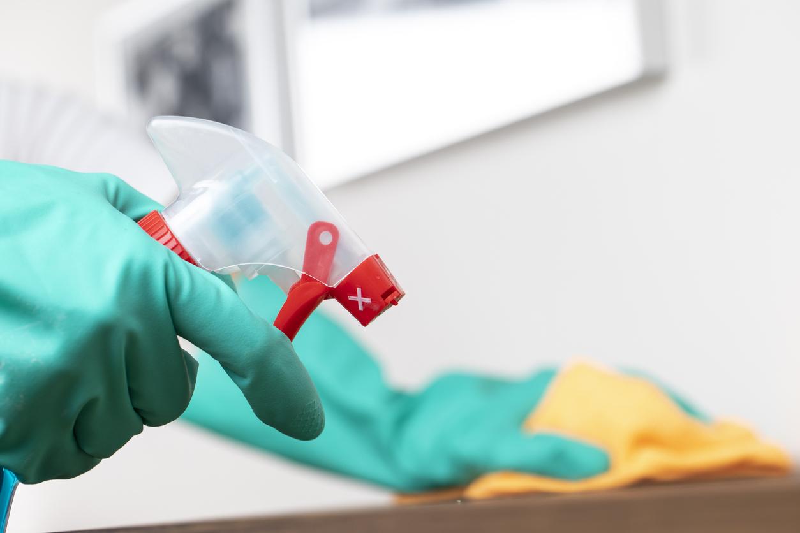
Q: Looking at this picture, how long is the spray head in centimetres?
A: around 9.6 cm
Q: Which is at a greater distance from the camera, the spray head or the yellow microfiber cloth at pixel (632,438)?
A: the yellow microfiber cloth
